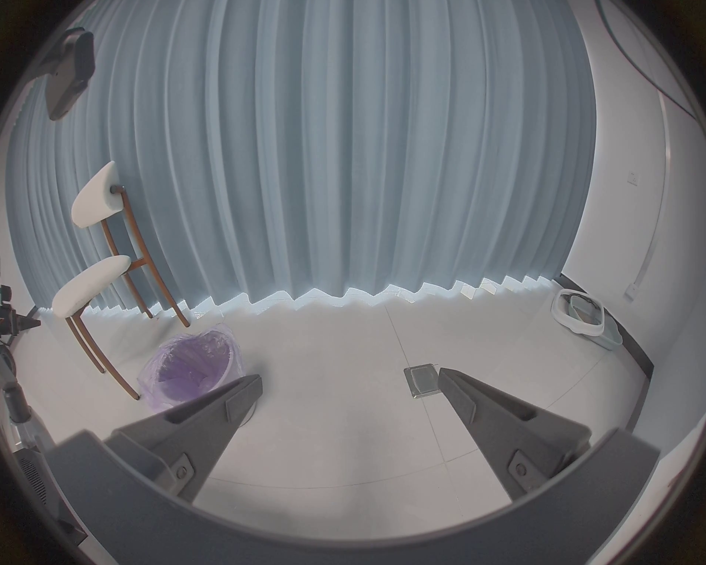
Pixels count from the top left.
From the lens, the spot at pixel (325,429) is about 18.0 inches away.
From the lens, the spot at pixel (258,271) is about 33.1 inches away.
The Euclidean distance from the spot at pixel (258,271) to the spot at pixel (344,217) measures 18.7 inches.
